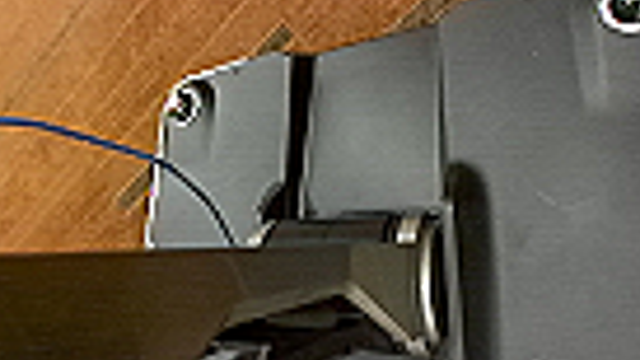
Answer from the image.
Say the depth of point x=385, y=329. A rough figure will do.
It's 0.31 meters away.

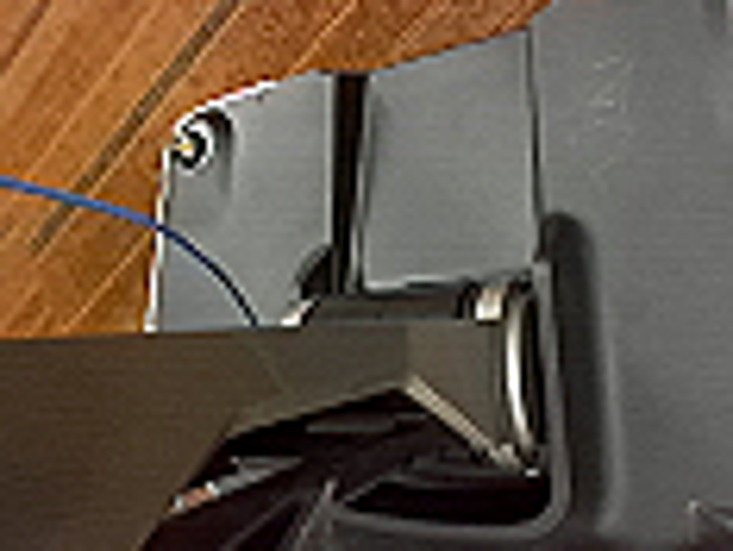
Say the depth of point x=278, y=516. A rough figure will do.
It's 0.17 meters away.

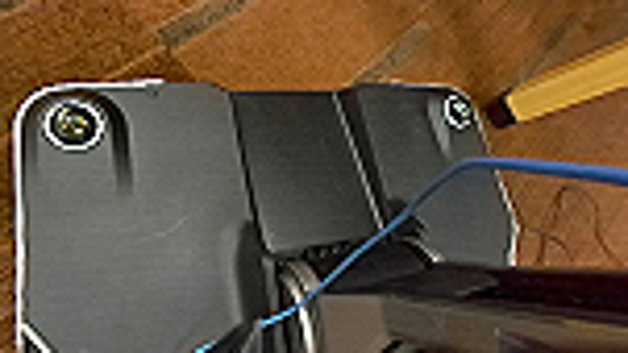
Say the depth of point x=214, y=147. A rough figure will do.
It's 0.45 meters away.

